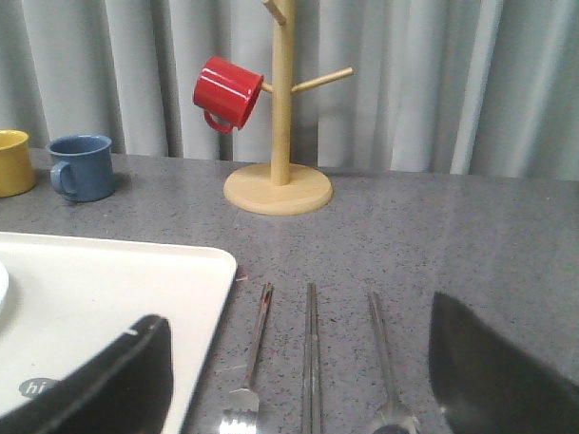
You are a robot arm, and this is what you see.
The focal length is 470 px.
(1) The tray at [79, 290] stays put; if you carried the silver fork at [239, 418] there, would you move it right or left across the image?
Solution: Left
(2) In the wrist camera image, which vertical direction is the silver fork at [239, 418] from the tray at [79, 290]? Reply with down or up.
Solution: Down
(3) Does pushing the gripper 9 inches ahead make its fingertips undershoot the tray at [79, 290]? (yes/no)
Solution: Yes
